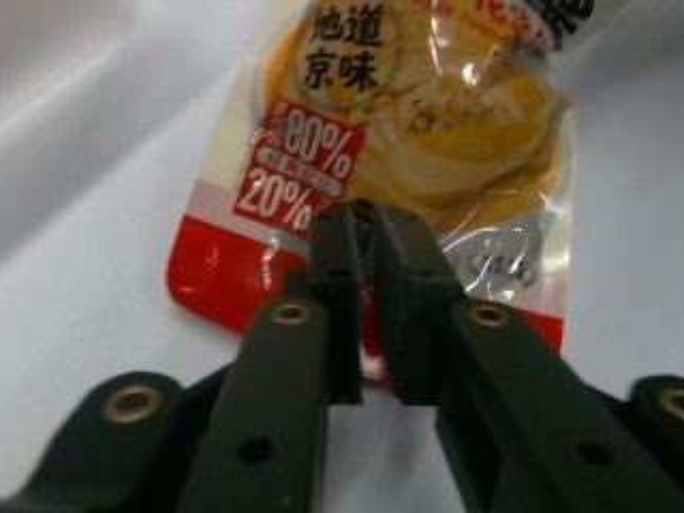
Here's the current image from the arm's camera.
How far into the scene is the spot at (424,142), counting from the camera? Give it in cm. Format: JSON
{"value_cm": 10.1}

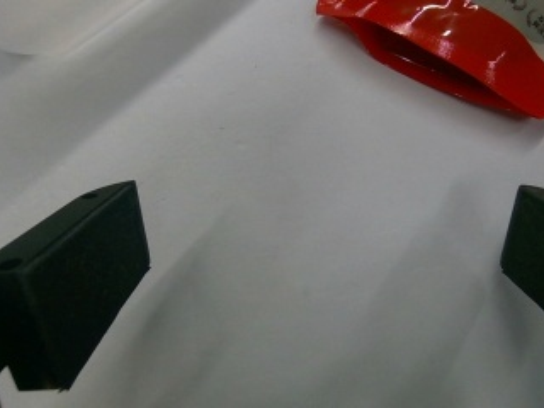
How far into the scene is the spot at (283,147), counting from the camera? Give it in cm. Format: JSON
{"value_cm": 12.6}

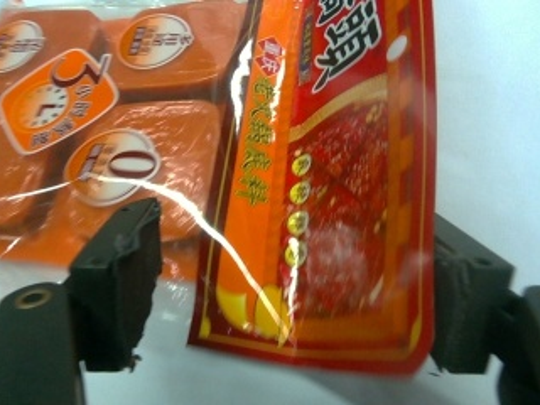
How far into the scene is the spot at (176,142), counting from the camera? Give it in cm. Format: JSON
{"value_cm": 13.9}

